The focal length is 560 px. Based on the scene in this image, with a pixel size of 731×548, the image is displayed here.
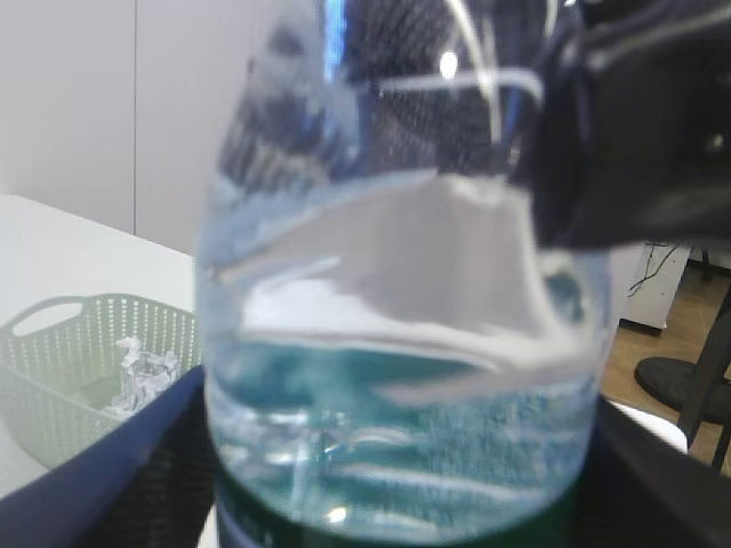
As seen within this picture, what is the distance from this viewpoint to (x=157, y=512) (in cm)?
8.6

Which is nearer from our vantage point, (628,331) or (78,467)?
(78,467)

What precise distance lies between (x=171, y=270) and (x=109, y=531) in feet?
2.739

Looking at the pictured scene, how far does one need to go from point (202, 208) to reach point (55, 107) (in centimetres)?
52.1

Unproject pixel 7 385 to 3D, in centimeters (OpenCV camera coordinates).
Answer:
(-27.4, 9.9, 43.3)

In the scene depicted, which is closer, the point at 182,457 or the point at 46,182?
the point at 182,457

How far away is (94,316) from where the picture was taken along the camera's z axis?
1.832ft

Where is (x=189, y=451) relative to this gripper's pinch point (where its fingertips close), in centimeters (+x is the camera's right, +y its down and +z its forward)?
(-3.4, 0.3, -2.0)

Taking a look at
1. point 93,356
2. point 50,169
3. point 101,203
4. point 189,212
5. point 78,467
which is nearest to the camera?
point 78,467

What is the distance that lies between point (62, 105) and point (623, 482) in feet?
4.010

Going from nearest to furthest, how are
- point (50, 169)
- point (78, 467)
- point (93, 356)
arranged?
1. point (78, 467)
2. point (93, 356)
3. point (50, 169)

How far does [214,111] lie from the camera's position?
1450 millimetres

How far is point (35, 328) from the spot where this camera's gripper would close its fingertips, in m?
0.489

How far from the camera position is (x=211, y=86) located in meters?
1.408

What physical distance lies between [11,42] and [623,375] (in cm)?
209.2

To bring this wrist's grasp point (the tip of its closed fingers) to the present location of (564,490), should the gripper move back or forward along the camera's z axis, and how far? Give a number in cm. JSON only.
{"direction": "back", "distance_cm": 2.1}

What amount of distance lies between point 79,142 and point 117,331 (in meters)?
0.736

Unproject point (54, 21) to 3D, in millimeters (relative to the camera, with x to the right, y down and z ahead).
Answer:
(-555, -418, 1010)

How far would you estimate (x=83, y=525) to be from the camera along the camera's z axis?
6.5 cm

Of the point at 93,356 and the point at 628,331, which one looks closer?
the point at 93,356

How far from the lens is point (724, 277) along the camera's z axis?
3.240 m

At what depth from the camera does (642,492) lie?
75 millimetres

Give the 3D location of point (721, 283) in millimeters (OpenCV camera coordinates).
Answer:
(2015, 160, 3215)

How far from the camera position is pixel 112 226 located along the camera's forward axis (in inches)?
51.53

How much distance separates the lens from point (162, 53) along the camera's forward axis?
1239mm

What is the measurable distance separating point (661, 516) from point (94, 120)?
127.6cm

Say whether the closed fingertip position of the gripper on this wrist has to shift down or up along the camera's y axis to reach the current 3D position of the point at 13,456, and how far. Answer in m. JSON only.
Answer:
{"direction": "down", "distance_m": 0.131}
